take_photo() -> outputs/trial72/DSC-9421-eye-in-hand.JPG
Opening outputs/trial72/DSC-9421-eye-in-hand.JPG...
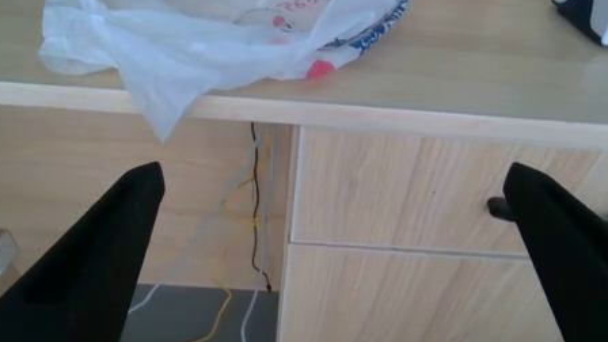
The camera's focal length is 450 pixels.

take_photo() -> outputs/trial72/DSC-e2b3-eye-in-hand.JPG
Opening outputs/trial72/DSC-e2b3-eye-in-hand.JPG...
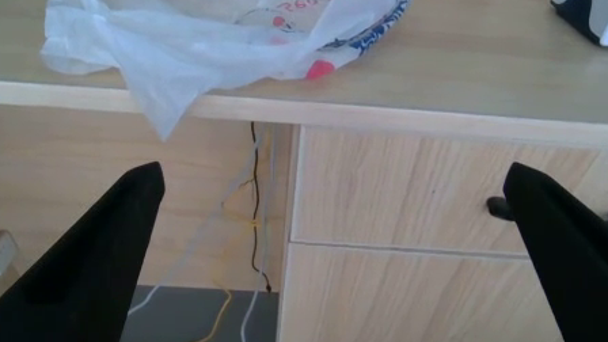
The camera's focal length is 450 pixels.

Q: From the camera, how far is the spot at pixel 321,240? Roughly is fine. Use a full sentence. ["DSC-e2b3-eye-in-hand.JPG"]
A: Relative to the camera, the spot at pixel 321,240 sits at a depth of 41 cm.
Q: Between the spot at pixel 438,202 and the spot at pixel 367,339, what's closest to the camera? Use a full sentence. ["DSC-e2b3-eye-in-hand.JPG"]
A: The nearer to the camera, of the spot at pixel 438,202 and the spot at pixel 367,339, is the spot at pixel 438,202.
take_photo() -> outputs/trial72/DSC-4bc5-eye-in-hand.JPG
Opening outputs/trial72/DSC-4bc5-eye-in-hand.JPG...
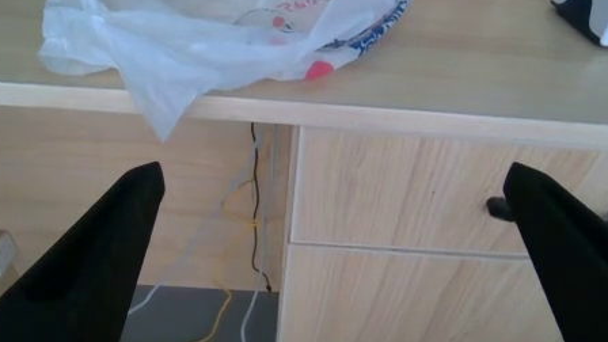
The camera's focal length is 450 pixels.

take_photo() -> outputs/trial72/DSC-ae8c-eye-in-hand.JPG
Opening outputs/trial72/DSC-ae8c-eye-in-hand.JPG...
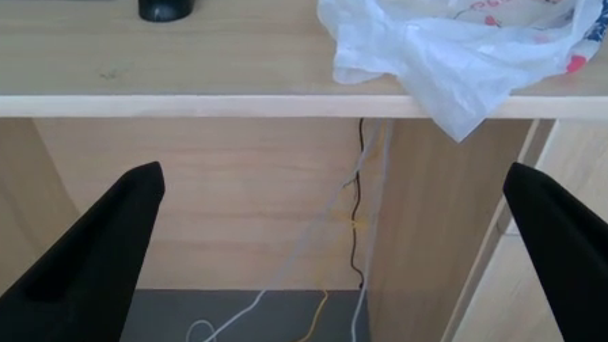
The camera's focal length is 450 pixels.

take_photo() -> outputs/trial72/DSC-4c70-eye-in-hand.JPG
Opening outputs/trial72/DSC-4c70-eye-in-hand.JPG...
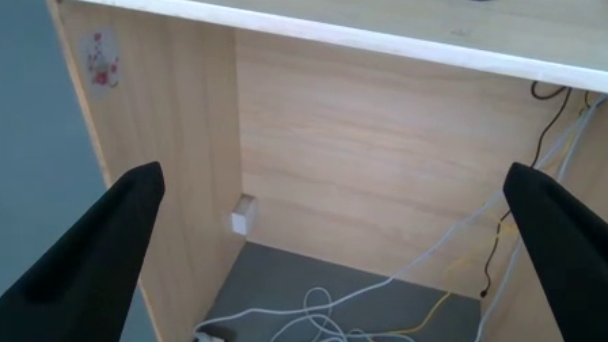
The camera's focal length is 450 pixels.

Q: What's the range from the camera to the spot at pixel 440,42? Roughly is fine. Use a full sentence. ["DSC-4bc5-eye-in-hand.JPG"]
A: The spot at pixel 440,42 has a depth from the camera of 41 cm.
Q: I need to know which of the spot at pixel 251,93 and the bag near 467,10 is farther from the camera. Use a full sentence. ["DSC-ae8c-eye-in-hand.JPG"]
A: Of the two, the spot at pixel 251,93 and the bag near 467,10, the farther is the bag near 467,10.
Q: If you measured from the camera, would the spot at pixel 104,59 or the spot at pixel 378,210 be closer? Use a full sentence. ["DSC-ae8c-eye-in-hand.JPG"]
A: Between the spot at pixel 104,59 and the spot at pixel 378,210, the one that comes first in depth is the spot at pixel 104,59.
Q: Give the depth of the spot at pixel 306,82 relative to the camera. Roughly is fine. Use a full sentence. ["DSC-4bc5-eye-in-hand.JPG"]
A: Judging by eye, the spot at pixel 306,82 is 33 cm from the camera.
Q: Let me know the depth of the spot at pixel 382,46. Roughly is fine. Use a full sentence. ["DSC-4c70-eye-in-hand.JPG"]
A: Along the camera's viewing axis, the spot at pixel 382,46 is 41 cm out.
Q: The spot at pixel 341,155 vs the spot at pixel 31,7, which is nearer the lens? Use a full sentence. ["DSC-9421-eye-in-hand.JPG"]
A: Of the spot at pixel 341,155 and the spot at pixel 31,7, the camera is closer to the spot at pixel 341,155.
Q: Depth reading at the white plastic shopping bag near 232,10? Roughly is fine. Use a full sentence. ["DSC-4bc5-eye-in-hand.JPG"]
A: The z-distance from the camera to the white plastic shopping bag near 232,10 is 42 cm.
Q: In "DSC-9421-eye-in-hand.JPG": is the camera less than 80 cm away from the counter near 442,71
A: yes
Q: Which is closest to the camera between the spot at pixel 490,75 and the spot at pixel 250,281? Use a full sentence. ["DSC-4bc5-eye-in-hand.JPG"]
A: Between the spot at pixel 490,75 and the spot at pixel 250,281, the one more in the foreground is the spot at pixel 490,75.
